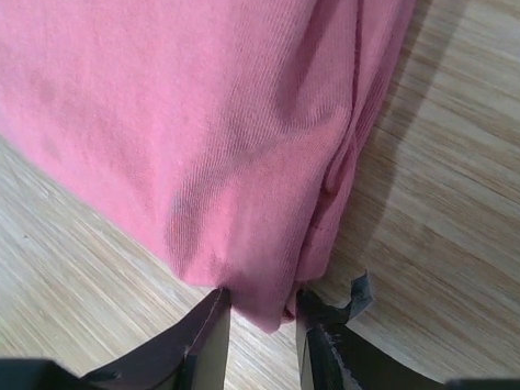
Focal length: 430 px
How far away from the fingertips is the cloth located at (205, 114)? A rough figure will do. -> 7 cm.
